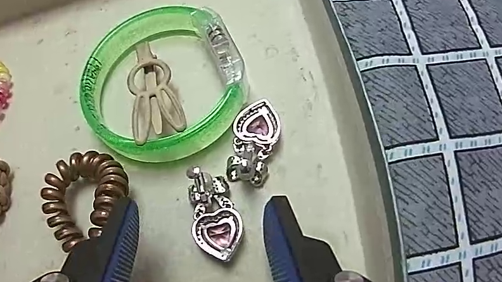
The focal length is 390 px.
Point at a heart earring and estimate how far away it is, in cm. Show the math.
Position in the image: (217, 228)
Edge pixels: (194, 215), (237, 211)
Size in pixels = √((237 − 194)² + (215 − 211)²) = 43 px
Real size ≈ 1.6 cm
Depth = focal length × real size ÷ size in pixels = 390 × 1.6 ÷ 43 = 14.5 cm
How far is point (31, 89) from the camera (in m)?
0.20
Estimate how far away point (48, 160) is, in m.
0.17
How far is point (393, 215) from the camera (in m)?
0.10
